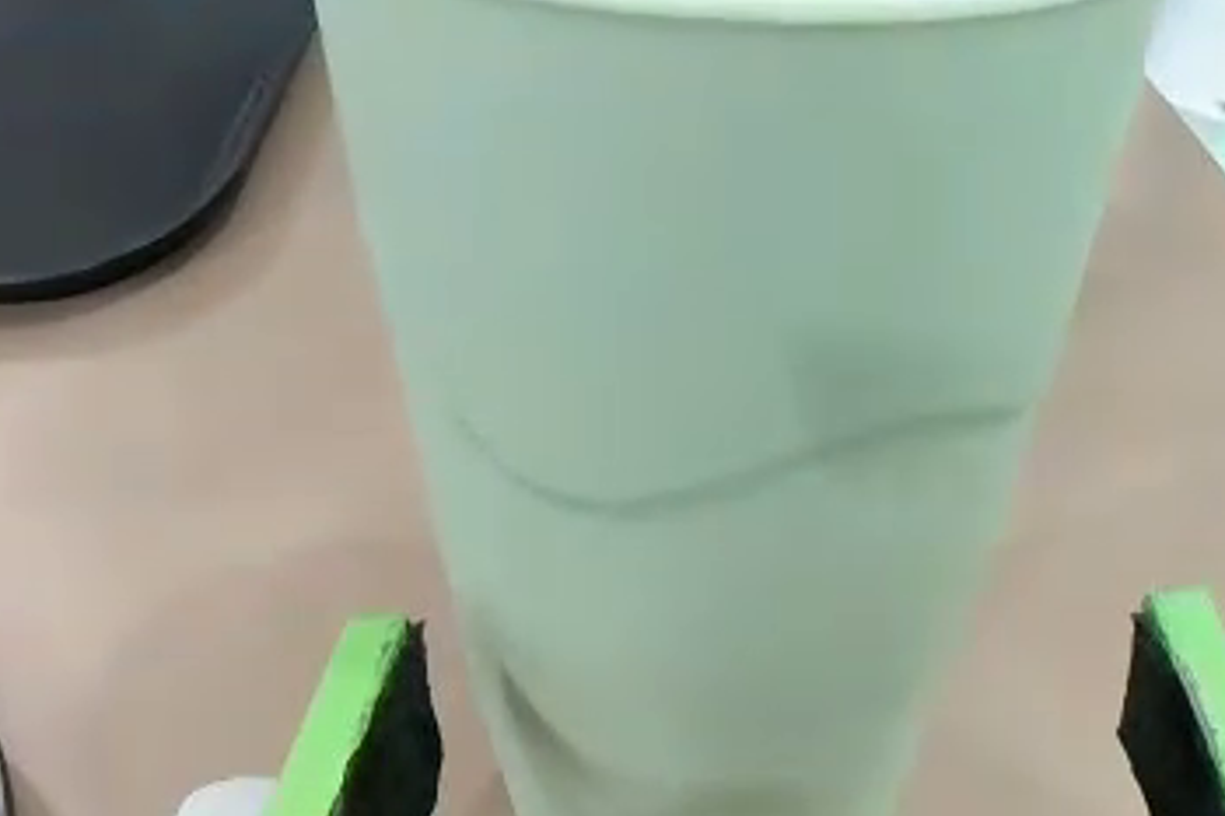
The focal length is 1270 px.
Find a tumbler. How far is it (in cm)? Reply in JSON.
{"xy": [729, 334], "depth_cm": 10.3}
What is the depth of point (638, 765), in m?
0.15
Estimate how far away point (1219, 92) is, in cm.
71.2
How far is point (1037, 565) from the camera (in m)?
0.26
